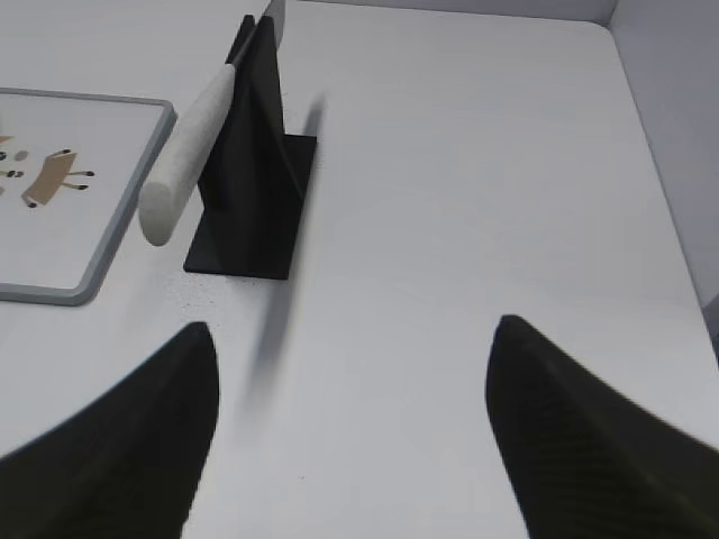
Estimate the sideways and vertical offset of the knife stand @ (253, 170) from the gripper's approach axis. left: 0.069 m / down: 0.040 m
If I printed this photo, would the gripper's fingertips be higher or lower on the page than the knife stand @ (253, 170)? lower
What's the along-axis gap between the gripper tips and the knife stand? about 0.290 m
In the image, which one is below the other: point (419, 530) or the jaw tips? point (419, 530)
